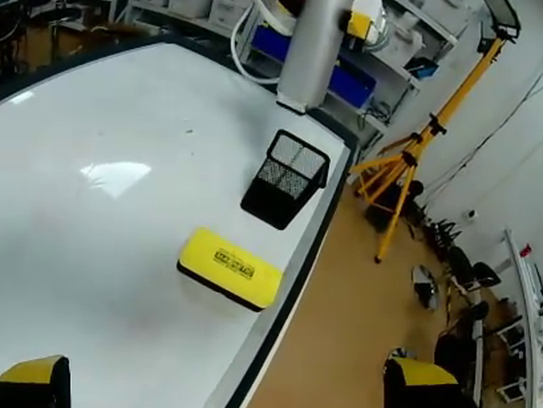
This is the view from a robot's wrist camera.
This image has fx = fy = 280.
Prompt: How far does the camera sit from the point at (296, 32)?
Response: 10.2 inches.

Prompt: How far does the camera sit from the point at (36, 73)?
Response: 15.2 inches.

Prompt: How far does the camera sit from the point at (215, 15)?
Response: 68.0 inches.

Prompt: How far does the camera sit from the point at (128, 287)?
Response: 9.6 inches.

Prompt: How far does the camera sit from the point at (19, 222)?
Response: 8.7 inches.

